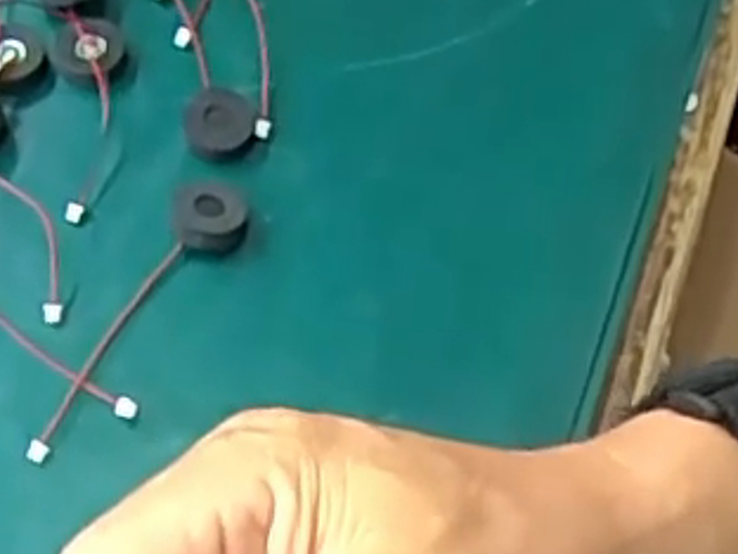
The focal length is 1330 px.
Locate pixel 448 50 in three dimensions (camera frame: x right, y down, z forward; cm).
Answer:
(2.4, -6.9, 41.8)

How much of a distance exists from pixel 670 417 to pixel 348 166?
13.2 centimetres

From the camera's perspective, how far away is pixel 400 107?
406mm

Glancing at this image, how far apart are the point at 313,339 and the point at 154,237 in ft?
0.177

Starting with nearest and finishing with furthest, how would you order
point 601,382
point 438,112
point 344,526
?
point 344,526
point 601,382
point 438,112

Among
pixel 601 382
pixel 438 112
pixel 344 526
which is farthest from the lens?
pixel 438 112

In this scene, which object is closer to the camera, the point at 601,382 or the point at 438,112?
the point at 601,382

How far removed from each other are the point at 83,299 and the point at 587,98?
6.56 inches

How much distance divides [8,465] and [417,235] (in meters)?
0.132

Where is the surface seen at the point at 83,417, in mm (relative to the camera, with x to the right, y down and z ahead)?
(-76, 37, 348)

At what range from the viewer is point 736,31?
43.3cm

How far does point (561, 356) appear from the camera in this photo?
1.220 feet

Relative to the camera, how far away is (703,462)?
286 millimetres

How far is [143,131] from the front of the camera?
0.394 m

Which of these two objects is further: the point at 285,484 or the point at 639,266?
the point at 639,266

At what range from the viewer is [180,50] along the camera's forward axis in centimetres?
40.6

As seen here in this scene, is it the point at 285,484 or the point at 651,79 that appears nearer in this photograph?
the point at 285,484

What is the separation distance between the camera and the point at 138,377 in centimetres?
35.5

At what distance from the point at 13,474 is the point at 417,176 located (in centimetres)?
14.4

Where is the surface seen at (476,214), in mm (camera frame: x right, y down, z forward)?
(30, -18, 390)

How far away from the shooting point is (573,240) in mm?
388

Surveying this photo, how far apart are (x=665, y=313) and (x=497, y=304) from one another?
0.150 ft

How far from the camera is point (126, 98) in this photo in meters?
0.397
